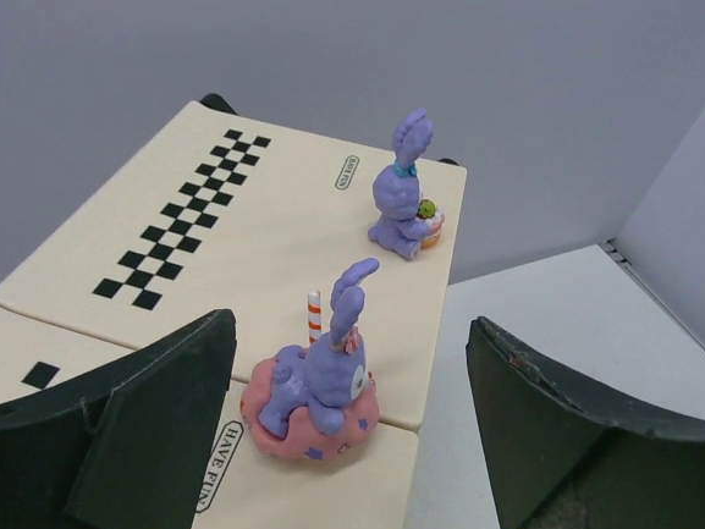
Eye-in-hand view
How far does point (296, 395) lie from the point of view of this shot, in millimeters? 206
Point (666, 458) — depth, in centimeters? 5
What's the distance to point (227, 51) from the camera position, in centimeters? 48
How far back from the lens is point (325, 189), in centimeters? 35
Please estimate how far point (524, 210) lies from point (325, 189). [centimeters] 59
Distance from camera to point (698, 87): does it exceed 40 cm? Yes
